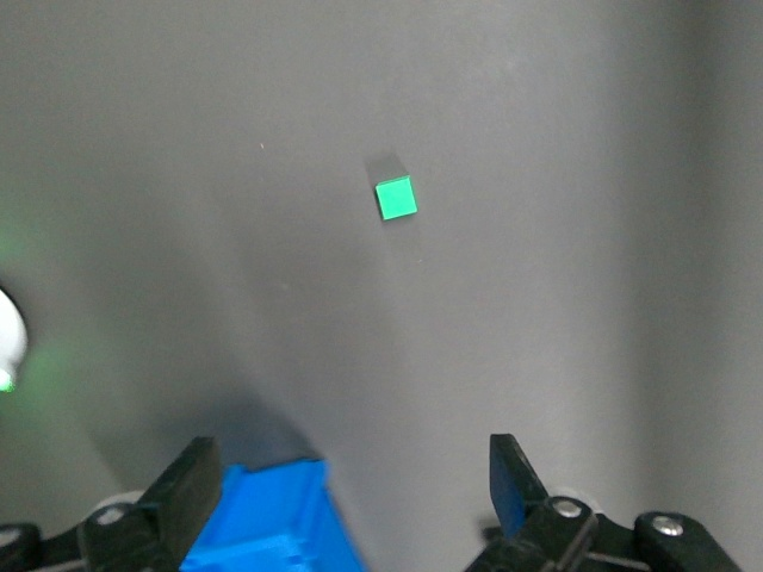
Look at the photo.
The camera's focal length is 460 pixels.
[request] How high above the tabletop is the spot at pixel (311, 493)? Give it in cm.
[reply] Its height is 6.4 centimeters.
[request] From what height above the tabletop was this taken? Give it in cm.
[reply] It's 50.6 centimeters up.
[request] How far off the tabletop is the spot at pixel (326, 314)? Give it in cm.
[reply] Its height is 0.0 centimeters.
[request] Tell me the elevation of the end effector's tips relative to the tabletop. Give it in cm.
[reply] I'd estimate 37.3 centimeters.
